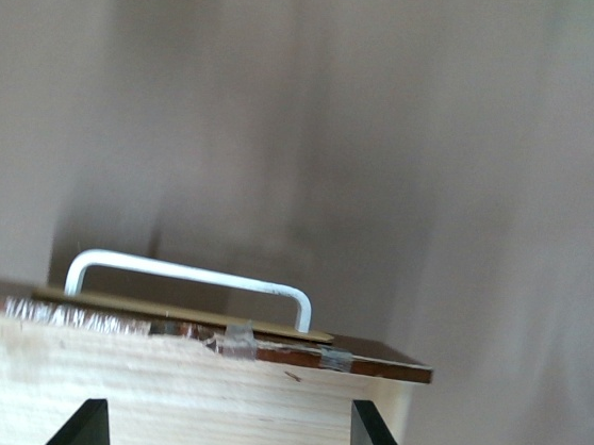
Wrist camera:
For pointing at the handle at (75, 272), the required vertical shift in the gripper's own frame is up.
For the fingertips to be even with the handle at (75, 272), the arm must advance 18.2 cm.
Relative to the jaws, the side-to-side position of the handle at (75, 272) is 14.2 cm to the left.
